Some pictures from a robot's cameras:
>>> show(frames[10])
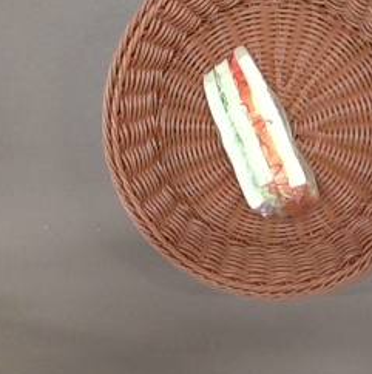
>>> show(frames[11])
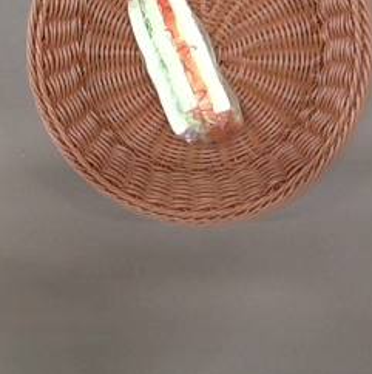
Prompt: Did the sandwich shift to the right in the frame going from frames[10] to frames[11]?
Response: No

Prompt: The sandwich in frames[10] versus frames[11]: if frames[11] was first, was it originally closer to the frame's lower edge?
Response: No

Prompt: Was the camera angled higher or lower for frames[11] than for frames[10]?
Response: Lower

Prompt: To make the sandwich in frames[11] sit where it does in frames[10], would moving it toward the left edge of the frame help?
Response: No

